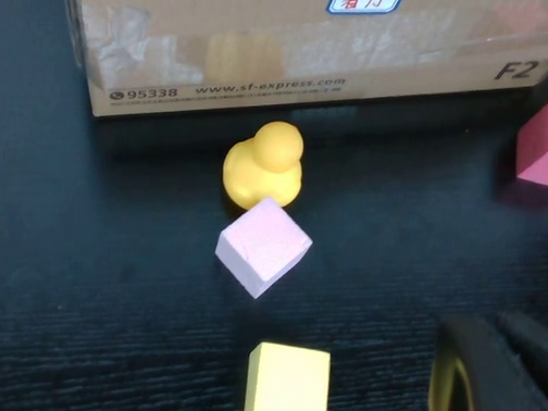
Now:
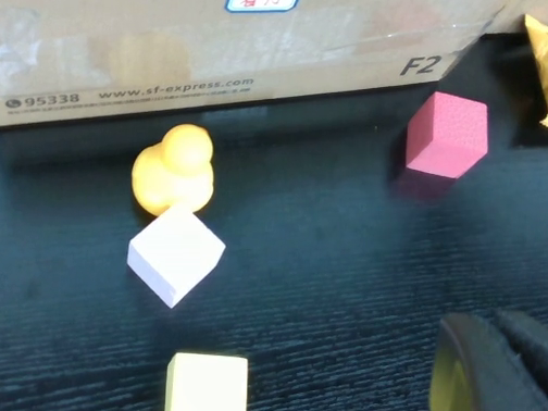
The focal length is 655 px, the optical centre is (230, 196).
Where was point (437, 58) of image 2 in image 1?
[535, 63]
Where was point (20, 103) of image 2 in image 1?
[122, 96]
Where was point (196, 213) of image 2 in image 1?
[284, 208]
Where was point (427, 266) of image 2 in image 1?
[514, 275]
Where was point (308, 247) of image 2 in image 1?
[392, 248]
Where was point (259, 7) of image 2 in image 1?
[360, 9]
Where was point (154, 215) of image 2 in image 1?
[244, 209]
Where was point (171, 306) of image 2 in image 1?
[255, 296]
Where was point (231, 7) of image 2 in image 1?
[332, 8]
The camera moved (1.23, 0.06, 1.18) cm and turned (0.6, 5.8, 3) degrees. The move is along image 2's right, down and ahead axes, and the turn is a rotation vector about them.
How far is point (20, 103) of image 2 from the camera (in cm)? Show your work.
In image 1: (122, 96)
Lens distortion: small
Without the rotation = (122, 96) rotated by (-0.6, -5.8, -3) degrees = (48, 108)
Shift in x = 48 − 20 = 28 px
Pixels from centre = 48 − 230 = -182 px
Depth = (focal length × move right − pixels from centre × move ahead) / shift = (655 × 1.23 − (-182) × 1.18) / 28 = (805.65 − (-214.76)) / 28 = 1020.41 / 28 = 36.4 cm
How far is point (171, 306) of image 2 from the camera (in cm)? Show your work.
In image 1: (255, 296)
Lens distortion: small
Without the rotation = (255, 296) rotated by (-0.6, -5.8, -3) degrees = (194, 303)
Shift in x = 194 − 171 = 23 px
Pixels from centre = 194 − 230 = -36 px
Depth = (focal length × move right − pixels from centre × move ahead) / shift = (655 × 1.23 − (-36) × 1.18) / 23 = (805.65 − (-42.48)) / 23 = 848.13 / 23 = 36.9 cm
